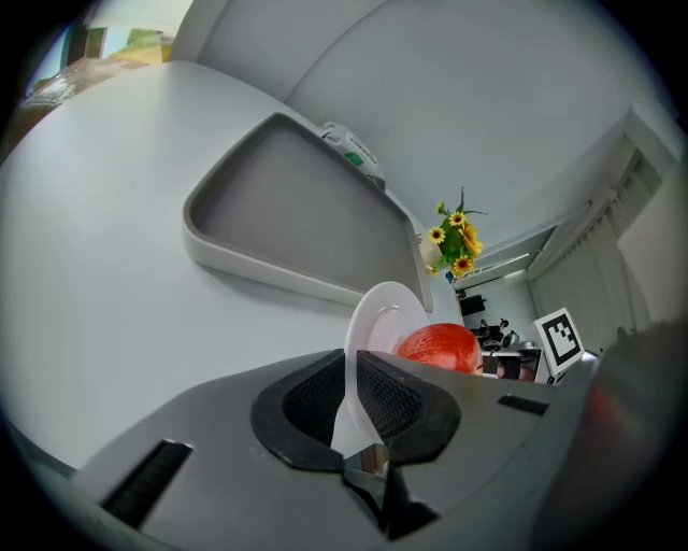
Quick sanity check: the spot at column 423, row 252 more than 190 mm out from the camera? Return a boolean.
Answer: true
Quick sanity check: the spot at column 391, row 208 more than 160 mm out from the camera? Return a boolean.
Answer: true
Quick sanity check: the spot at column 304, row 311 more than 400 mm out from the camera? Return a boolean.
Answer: false
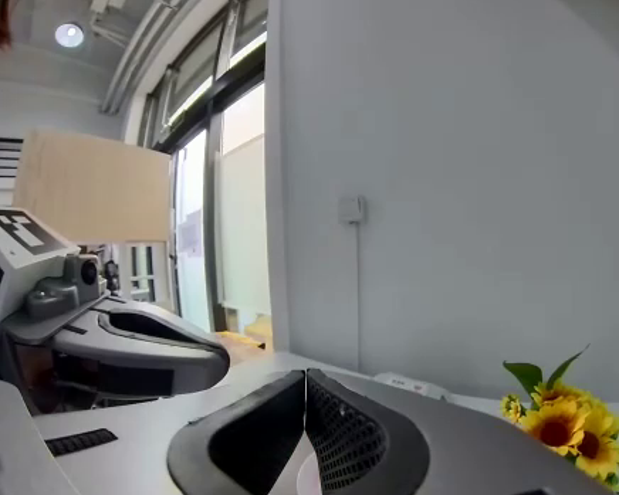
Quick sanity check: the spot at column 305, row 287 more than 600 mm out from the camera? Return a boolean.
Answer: true
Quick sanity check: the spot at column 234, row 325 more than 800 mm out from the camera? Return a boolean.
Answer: true
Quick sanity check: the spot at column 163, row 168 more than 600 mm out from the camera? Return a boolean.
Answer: true
